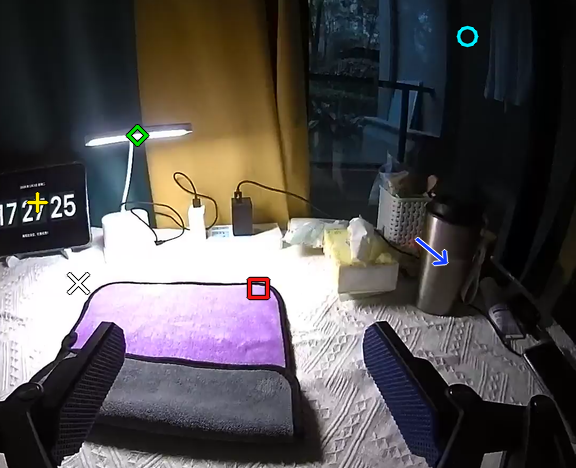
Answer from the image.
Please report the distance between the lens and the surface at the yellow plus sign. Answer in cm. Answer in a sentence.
The picture puts the surface at the yellow plus sign at a depth of 52.5cm.
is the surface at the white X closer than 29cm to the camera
nope
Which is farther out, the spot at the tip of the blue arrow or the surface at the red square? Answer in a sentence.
Of the spot at the tip of the blue arrow and the surface at the red square, the more distant from the viewpoint is the surface at the red square.
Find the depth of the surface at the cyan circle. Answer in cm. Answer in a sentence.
From the viewpoint of this photo, the surface at the cyan circle is 159.6cm away.
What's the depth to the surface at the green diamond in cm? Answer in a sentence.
The picture puts the surface at the green diamond at a depth of 40.0cm.
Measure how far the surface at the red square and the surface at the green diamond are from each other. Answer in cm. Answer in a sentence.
A straight line from the surface at the red square to the surface at the green diamond would be 29.4cm long.
